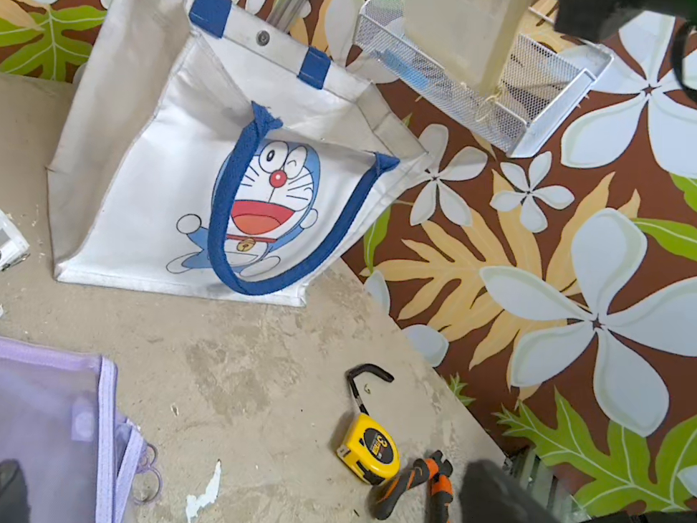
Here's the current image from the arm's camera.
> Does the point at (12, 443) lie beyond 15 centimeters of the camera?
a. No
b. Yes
b
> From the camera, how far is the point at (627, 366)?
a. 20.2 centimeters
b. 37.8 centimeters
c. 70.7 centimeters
c
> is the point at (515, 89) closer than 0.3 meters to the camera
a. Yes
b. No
b
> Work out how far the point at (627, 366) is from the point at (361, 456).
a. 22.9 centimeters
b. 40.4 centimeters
b
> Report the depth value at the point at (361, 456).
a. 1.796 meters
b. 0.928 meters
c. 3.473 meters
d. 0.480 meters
d
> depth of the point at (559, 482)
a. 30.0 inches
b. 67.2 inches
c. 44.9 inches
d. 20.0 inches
a
